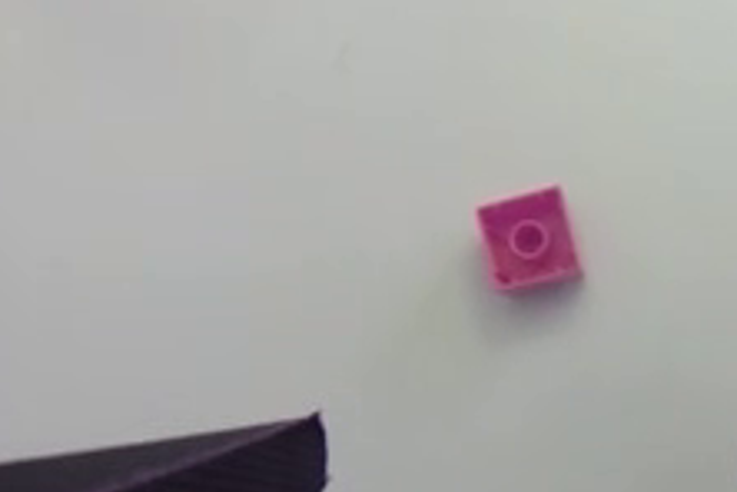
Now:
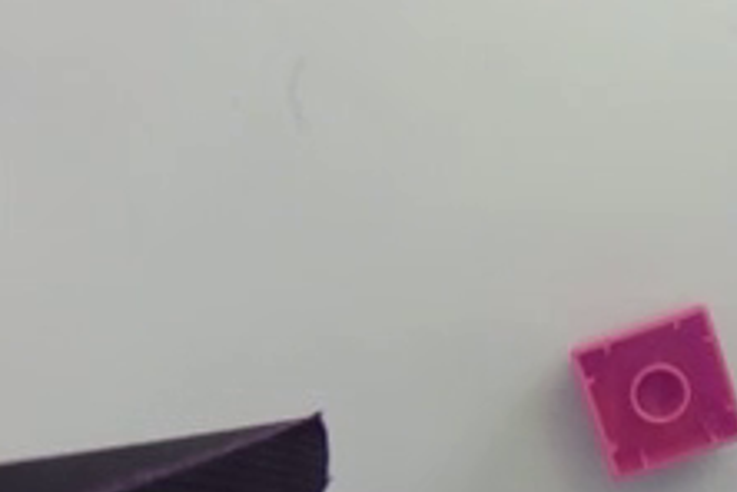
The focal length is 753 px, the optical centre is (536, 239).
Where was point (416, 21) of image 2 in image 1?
[420, 24]
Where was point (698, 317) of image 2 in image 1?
[555, 191]
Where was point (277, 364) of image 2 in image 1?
[307, 226]
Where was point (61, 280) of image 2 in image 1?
[173, 172]
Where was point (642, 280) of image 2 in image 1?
[538, 185]
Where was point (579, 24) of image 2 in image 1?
[517, 29]
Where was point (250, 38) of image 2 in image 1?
[318, 28]
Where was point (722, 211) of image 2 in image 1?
[593, 145]
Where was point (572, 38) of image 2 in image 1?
[512, 37]
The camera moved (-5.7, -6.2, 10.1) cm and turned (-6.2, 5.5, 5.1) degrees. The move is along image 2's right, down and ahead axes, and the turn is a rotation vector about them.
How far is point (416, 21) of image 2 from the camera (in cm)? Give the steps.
In image 1: (420, 24)
Lens distortion: too large to triangulate
Depth by eye ~ 19.4 cm
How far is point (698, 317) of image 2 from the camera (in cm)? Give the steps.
In image 1: (555, 191)
Lens distortion: small
Without the rotation = (555, 191) rotated by (6.2, -5.5, -5.1) degrees = (474, 110)
Shift in x = 474 - 698 = -224 px
Pixels from centre = 474 - 536 = -62 px
Depth = (focal length * move right - pixels from centre * move ahead) / shift = (753 * (-5.7) - (-62) * 10.1) / (-224) = (-4292.1 - (-626.2)) / (-224) = -3665.9 / (-224) = 16.4 cm
